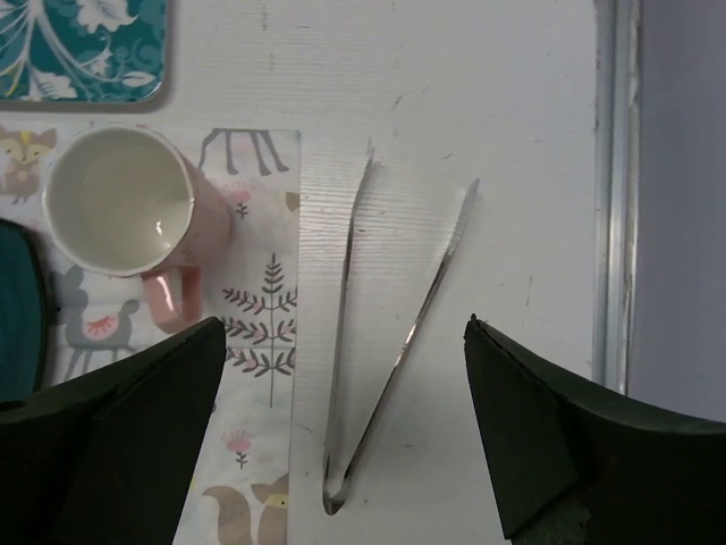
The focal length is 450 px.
the plate at (66,50) sideways correction: 23.0cm to the left
the thin metal utensil at (334,502) lateral side: left
fingertips to the plate at (66,50) along approach axis: 27.5cm
